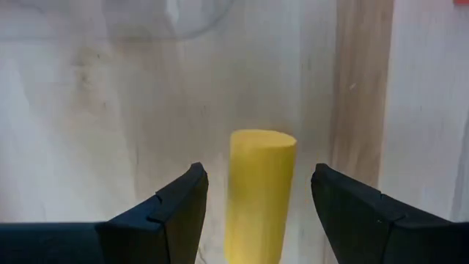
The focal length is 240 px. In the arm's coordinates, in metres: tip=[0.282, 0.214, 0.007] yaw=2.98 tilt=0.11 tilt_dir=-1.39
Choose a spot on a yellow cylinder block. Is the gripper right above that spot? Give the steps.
Yellow cylinder block: pixel (261, 191)
Going straight down, the gripper lands at: (258, 175)
Error right in the image ≈ 0.000 m
Error up in the image ≈ -0.002 m
Image right, in the arm's axes = (cos(yaw), sin(yaw)) = (cos(2.98), sin(2.98)) = (-0.987, 0.161)
Image up, in the arm's axes = (-sin(yaw), cos(yaw)) = (-0.161, -0.987)
Move = error right · image right + error up · image up = 0.000 · (-0.987, 0.161) + (-0.002) · (-0.161, -0.987) = (0.000, 0.002) m
New position = tip + move = (0.282, 0.214) + (0.000, 0.002) = (0.282, 0.216) m
Distance to move = √(0.000² + 0.002²) = 0.002 m
Lined up (within 0.02 m)? 0.002 < 0.02, so yes
